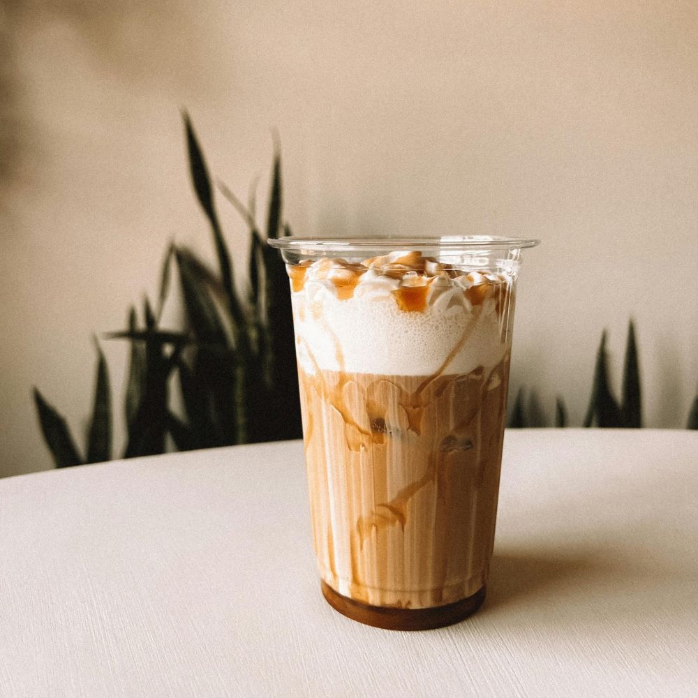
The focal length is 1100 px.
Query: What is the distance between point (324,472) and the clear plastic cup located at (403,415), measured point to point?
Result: approximately 0.044 m
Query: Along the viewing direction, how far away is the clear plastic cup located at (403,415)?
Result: approximately 0.388 m
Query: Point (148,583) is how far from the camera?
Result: approximately 0.438 m
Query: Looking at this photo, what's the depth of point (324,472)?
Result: approximately 0.412 m
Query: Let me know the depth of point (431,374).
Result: approximately 0.384 m
